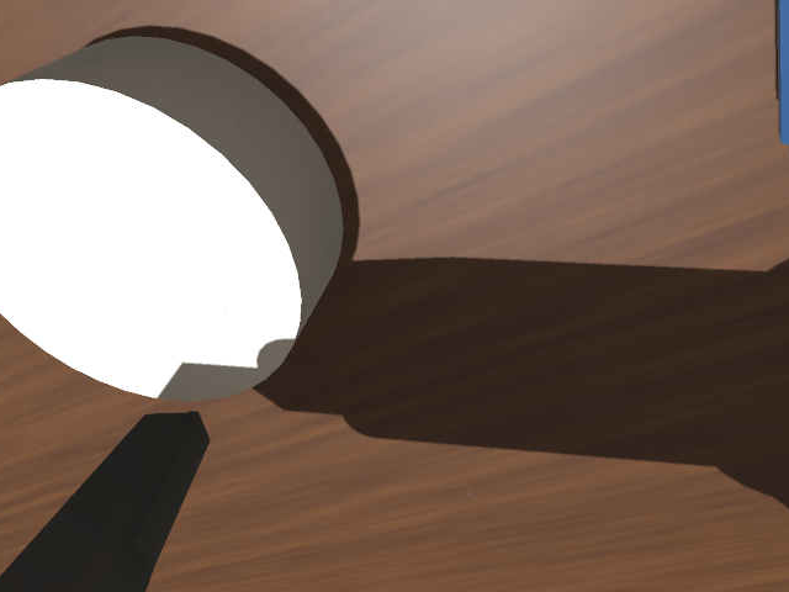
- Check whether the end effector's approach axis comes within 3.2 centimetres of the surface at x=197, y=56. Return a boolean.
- false
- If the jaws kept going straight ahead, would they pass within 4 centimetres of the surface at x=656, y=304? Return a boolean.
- true
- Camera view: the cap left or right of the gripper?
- left
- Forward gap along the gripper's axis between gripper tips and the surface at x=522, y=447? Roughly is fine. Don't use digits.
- one centimetre
